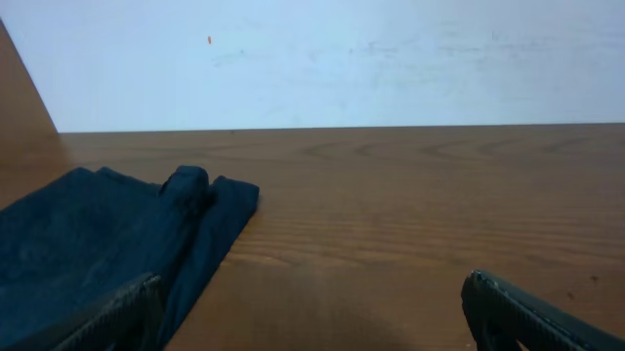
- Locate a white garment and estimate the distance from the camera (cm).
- This photo doesn't show any white garment.
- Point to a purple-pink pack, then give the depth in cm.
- I can't tell, because I don't see any purple-pink pack.
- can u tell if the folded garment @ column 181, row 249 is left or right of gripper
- Left.
